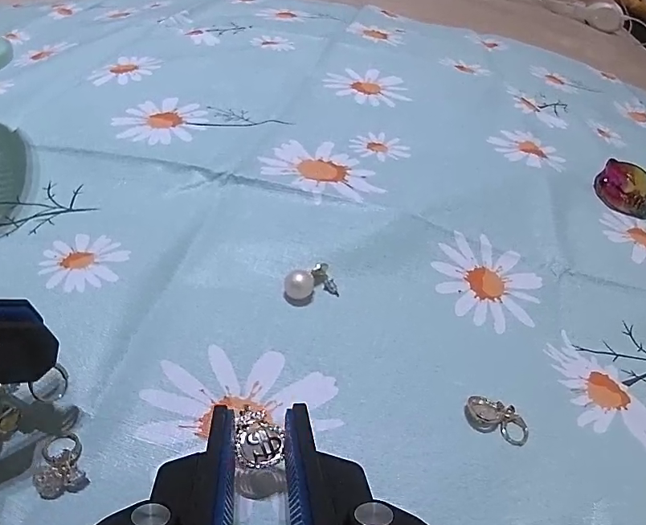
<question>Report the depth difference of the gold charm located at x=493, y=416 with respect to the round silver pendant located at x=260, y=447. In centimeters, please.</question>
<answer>2.6 cm.</answer>
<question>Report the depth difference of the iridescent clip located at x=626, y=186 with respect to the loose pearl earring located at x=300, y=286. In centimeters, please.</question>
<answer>8.3 cm.</answer>
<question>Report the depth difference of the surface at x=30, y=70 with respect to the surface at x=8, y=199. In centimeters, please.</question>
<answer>13.1 cm.</answer>
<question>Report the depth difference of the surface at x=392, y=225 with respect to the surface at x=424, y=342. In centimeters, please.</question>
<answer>4.8 cm.</answer>
